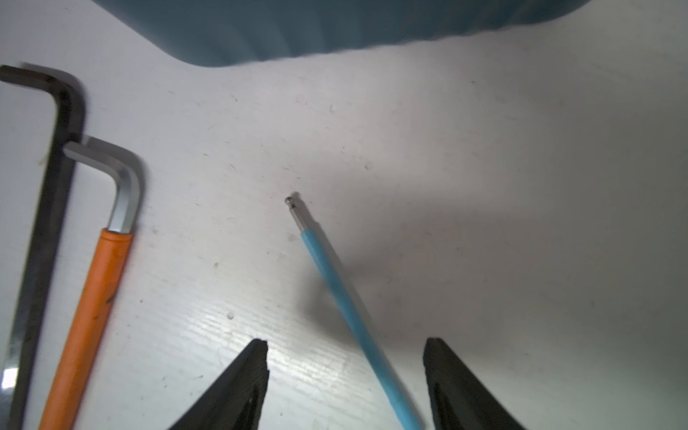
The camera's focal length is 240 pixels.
depth from camera for the surface at [595, 386]
Use a full sentence. Relative to the camera, the surface at [595, 386] sits at a depth of 0.114 m.
Is the surface at [611, 278] less than 0.067 m from the camera? Write 1 for yes and 0 for no. 0
What is the distance between the camera and the surface at [491, 275]? Use a full sentence. From where the picture was taken, the surface at [491, 275] is about 0.116 m away.
What distance separates the surface at [595, 349] from the camera? Use a full sentence. From the look of it, the surface at [595, 349] is 0.114 m from the camera.
distance from the surface at [198, 253] to the surface at [163, 191]? Use a full sentence. The segment joining the surface at [198, 253] and the surface at [163, 191] has a length of 0.034 m.
Estimate the true distance between the surface at [595, 349] and the surface at [611, 278]. Use a full sentence. The estimated distance from the surface at [611, 278] to the surface at [595, 349] is 0.032 m.
